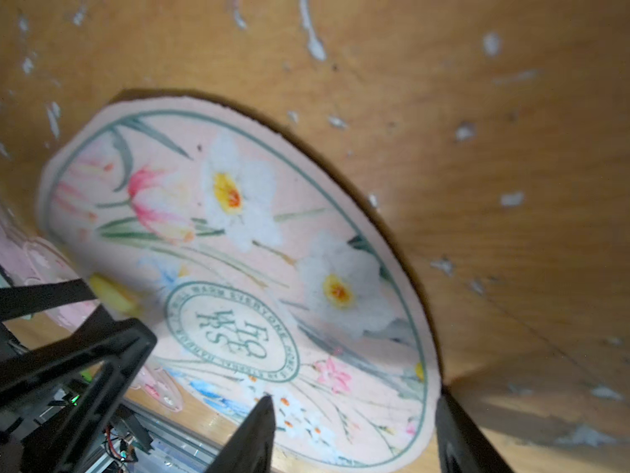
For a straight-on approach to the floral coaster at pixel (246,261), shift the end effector 4 centimeters left and 4 centimeters up.
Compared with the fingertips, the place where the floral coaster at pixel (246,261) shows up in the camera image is higher.
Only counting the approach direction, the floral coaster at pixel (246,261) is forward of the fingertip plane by 3 centimeters.
